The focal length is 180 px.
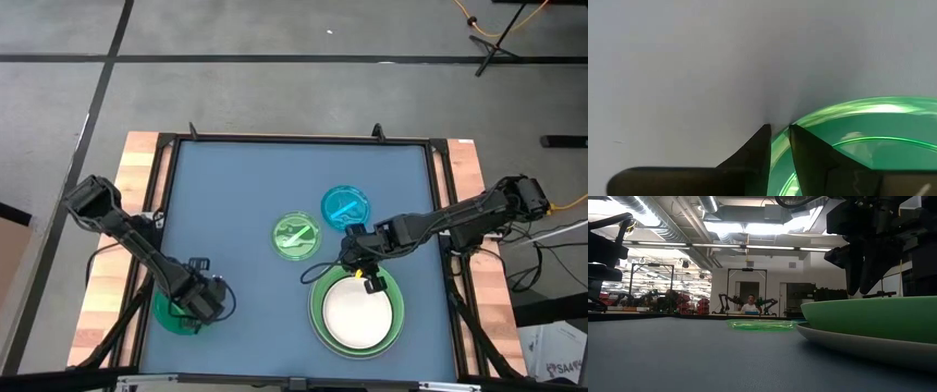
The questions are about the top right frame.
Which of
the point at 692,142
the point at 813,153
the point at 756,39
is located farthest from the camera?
the point at 692,142

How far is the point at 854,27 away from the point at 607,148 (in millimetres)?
163

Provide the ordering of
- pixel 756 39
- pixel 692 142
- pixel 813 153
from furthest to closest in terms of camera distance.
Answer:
pixel 692 142 > pixel 756 39 > pixel 813 153

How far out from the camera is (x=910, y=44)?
3.54 inches

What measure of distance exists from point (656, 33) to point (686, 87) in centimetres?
3.0

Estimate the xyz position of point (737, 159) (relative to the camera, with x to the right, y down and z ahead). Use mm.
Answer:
(-9, 22, 62)

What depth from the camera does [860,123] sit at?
105 mm

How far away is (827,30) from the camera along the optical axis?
0.288 feet

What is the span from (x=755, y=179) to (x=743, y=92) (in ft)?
0.200

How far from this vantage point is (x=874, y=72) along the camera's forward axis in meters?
0.095

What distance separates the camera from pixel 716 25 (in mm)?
87

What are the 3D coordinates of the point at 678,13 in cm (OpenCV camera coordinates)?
(-4.0, -4.0, 8.4)

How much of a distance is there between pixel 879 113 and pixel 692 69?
4.24 inches

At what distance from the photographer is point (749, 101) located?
0.337 ft

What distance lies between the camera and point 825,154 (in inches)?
2.63

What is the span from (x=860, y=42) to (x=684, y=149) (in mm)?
120

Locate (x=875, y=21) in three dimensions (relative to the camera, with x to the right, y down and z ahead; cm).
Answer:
(5.5, -3.7, 8.6)

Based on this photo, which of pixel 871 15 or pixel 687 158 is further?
pixel 687 158

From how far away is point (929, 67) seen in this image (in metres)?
0.094

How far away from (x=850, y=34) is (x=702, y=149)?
10.9cm

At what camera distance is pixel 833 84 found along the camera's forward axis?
3.86 inches

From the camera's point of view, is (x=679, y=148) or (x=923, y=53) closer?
(x=923, y=53)

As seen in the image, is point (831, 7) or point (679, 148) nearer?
point (831, 7)
